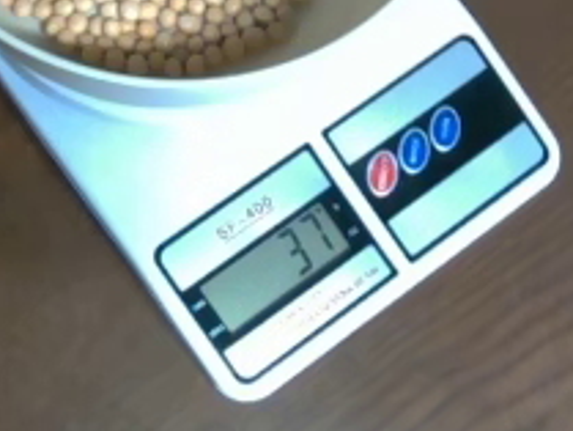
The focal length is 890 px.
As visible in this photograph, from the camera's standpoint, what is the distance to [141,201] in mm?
296

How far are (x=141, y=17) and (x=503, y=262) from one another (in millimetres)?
159

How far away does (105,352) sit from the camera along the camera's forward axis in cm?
30.4

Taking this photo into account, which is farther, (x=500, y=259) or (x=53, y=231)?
(x=500, y=259)

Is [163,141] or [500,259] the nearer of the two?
[163,141]

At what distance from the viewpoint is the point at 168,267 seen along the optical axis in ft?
0.97

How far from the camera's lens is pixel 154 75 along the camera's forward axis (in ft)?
0.93

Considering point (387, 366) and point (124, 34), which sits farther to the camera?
point (387, 366)

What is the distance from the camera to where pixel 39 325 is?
0.988 feet

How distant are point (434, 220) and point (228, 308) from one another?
8.1 centimetres

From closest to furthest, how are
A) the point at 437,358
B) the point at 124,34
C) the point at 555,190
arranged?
the point at 124,34 < the point at 437,358 < the point at 555,190

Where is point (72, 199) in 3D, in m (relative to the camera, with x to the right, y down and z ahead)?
(-0.077, -0.006, 0.314)

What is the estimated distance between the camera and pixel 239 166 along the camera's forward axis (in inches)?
12.06

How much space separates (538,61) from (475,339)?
11.2cm

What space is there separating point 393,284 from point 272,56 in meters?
0.09

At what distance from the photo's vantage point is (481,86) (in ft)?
1.10

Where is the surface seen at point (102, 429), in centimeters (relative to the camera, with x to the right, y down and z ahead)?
(-6.3, 7.3, 29.8)

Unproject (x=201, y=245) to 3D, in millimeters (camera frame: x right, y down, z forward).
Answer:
(-29, 10, 299)

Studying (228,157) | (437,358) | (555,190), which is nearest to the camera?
(228,157)

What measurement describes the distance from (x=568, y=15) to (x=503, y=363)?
141 millimetres

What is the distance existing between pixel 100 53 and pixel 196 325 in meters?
0.09

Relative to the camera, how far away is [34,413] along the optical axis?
11.58 inches

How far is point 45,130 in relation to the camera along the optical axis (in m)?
0.30
